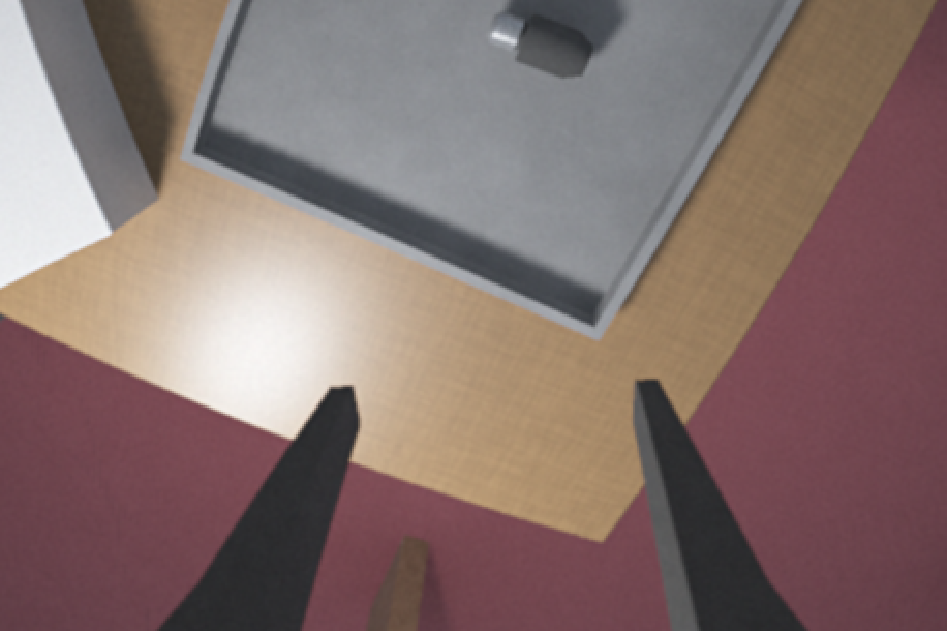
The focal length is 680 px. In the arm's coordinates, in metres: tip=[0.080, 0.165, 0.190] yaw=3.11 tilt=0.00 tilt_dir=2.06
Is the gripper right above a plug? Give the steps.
Plug: at (542, 44)
Where the gripper would land: (511, 178)
Gap right in the image ~ 0.014 m
Gap up in the image ~ 0.060 m
Image right, in the arm's axes = (cos(yaw), sin(yaw)) = (cos(3.11), sin(3.11)) = (-1.000, 0.032)
Image up, in the arm's axes = (-sin(yaw), cos(yaw)) = (-0.032, -1.000)
Move = gap right * image right + gap up * image up = 0.014 * (-1.000, 0.032) + 0.060 * (-0.032, -1.000) = (-0.016, -0.060) m
Goal = tip + move = (0.080, 0.165) + (-0.016, -0.060) = (0.064, 0.105) m
Distance to move = sqrt((-0.016)**2 + (-0.060)**2) = 0.062 m
Lined up (within 0.02 m)? 0.062 >= 0.02, so no
